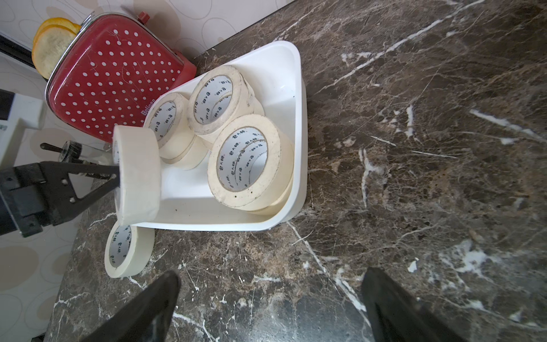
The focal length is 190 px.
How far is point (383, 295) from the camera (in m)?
0.079
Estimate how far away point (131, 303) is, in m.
0.070
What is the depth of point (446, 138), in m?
0.209
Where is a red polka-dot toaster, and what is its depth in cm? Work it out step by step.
Pixel: (116, 68)
Edge pixels: (63, 121), (153, 35)
Apparent size = √((153 - 63)² + (121 - 35)²) = 124 px
Actual size ≈ 24.4 cm
Distance from the camera = focal length · actual size / apparent size = 190 · 24.4 / 124 = 37.4 cm
